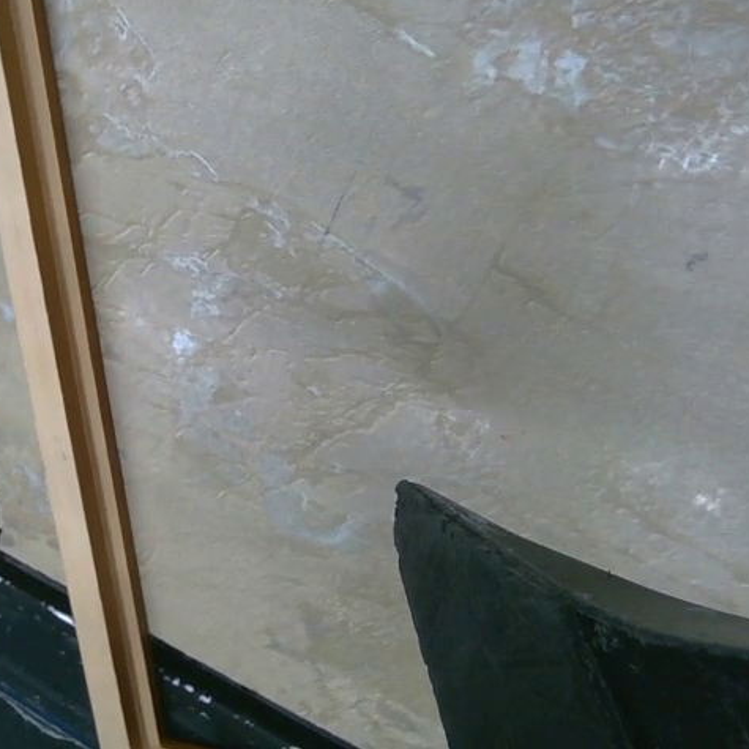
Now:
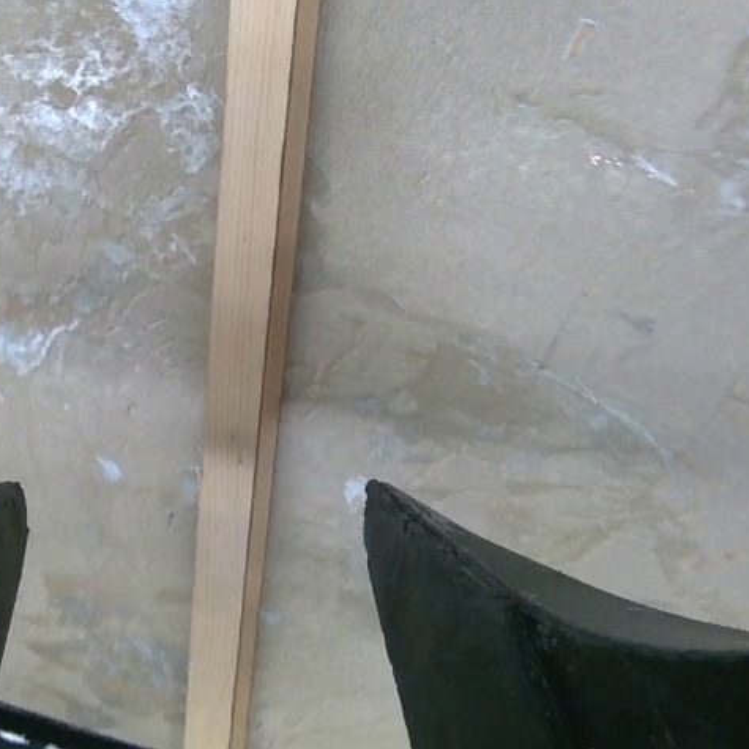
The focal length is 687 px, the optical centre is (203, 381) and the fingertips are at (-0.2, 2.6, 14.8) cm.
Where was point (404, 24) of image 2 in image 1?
out of view
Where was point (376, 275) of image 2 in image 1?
[192, 143]
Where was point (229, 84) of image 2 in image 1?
out of view
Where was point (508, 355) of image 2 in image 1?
[298, 219]
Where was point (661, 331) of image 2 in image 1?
[429, 200]
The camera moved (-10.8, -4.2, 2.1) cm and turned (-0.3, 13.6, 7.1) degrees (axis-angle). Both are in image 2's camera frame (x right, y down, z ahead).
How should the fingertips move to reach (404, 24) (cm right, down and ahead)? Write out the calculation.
Match in image 1: out of view, so can't triangulate
Depth ~ 16.4 cm
Right of the camera = (x - centre x) * depth / focal length = (404 - 203) * 16.4 / 687 = 4.8 cm
Down from the camera = (y - centre y) * depth / focal length = (24 - 381) * 16.4 / 687 = -8.5 cm
From the fingertips = (right, down, depth) - fingertips = (4.8, -8.5, 16.4) - (-0.2, 2.6, 14.8) = (5.0, -11.1, 1.6) cm
If I closed now, would that point be between the fingertips? no
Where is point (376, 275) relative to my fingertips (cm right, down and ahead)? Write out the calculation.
Match in image 1: (192, 143)
Lens distortion: small
With the camera's turn undone = (192, 143) rotated by (0.3, -13.6, -7.1) degrees = (-6, 143)
Disparity in x = -6 - 376 = -382 px
Pixels from centre = -6 - 203 = -209 px
Depth = (focal length * move right - pixels from centre * move ahead) / disparity = (687 * (-10.8) - (-209) * 2.1) / (-382) = (-7419.6 - (-438.9)) / (-382) = -6980.7 / (-382) = 18.3 cm
Right of the camera = (x - centre x) * depth / focal length = (376 - 203) * 18.3 / 687 = 4.6 cm
Down from the camera = (y - centre y) * depth / focal length = (275 - 381) * 18.3 / 687 = -2.8 cm
From the fingertips = (right, down, depth) - fingertips = (4.6, -2.8, 18.3) - (-0.2, 2.6, 14.8) = (4.8, -5.4, 3.5) cm
If I closed now, would that point be between the fingertips? no
